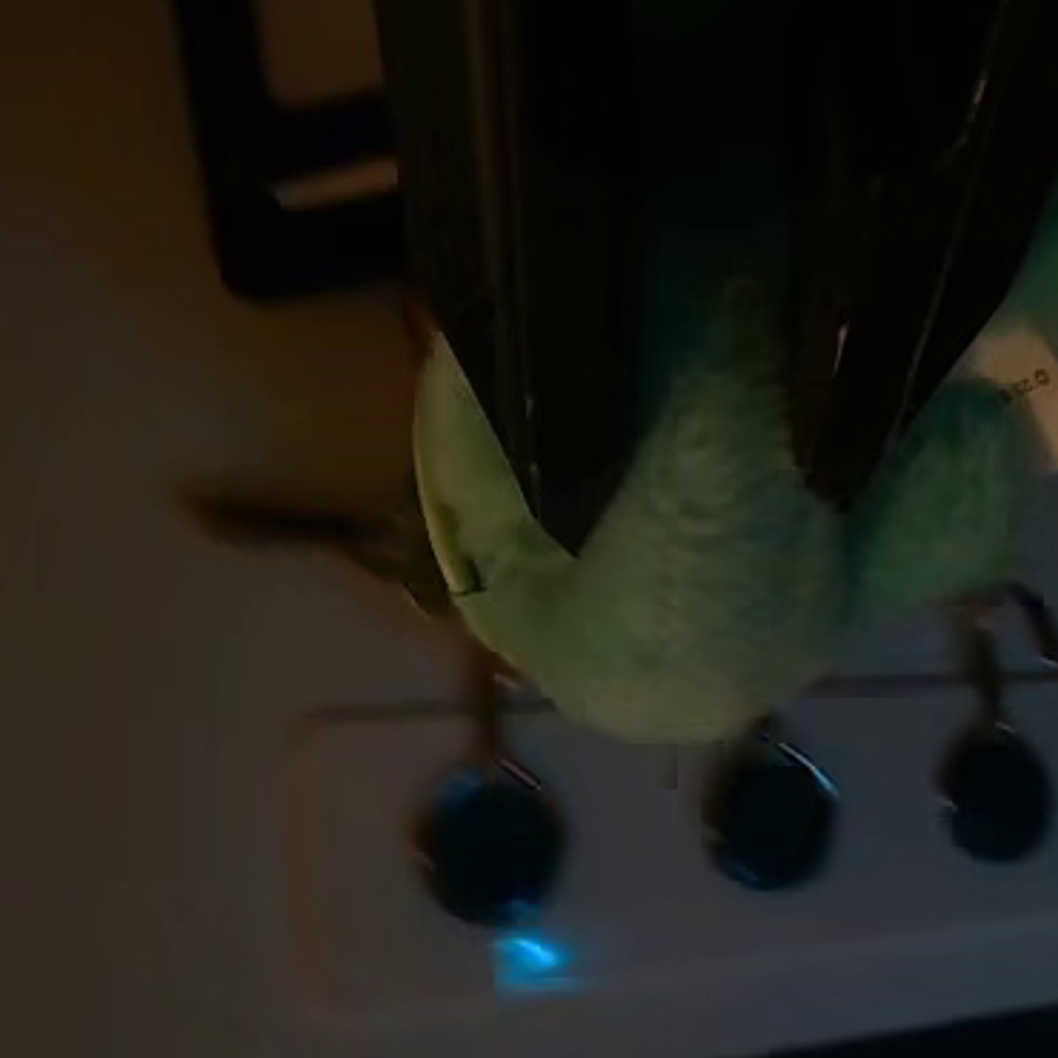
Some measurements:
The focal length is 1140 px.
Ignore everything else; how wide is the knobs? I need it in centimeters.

2.1cm.

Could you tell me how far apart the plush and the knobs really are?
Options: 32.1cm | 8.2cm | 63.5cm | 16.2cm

8.2cm

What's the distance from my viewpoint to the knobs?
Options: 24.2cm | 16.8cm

16.8cm

